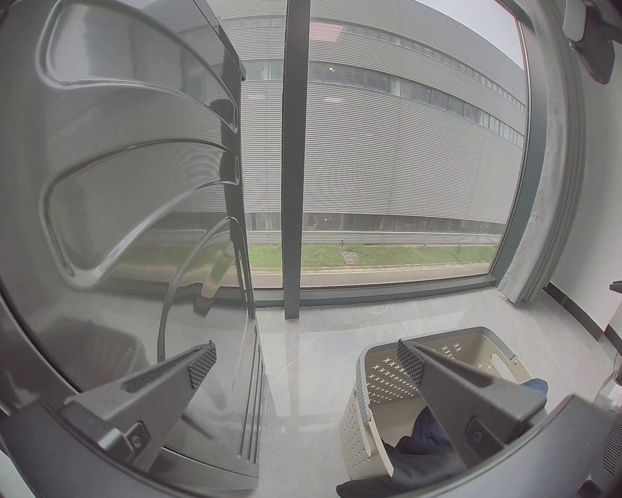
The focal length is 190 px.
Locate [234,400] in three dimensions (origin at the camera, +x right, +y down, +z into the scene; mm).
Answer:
(-113, 230, 234)

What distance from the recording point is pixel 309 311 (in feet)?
2.953

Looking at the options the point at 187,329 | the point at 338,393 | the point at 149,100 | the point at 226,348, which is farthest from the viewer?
the point at 338,393

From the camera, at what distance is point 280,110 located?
57.7 centimetres

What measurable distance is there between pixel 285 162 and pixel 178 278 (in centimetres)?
51.9

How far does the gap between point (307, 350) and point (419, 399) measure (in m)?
0.440

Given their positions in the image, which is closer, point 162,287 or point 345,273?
point 162,287

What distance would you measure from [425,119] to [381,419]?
44.52 inches

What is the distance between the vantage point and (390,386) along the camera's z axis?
435 mm

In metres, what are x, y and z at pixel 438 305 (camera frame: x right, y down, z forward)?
(0.711, 0.314, 0.954)

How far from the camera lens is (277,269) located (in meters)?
0.886

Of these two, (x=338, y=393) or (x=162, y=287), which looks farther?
(x=338, y=393)

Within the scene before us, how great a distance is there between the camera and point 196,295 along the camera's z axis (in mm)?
160

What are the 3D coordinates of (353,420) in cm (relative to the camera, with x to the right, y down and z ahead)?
(9.2, 35.4, 31.8)

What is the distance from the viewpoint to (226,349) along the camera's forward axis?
0.231m

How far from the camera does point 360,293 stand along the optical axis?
970 millimetres

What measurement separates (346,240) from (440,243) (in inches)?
22.40

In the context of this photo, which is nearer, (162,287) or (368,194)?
(162,287)

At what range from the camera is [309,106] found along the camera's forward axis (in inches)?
24.40

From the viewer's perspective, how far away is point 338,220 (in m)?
0.842

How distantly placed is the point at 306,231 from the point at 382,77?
72.5 cm

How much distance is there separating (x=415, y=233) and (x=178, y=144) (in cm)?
102.4

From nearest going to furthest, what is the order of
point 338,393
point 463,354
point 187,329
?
point 187,329 < point 463,354 < point 338,393
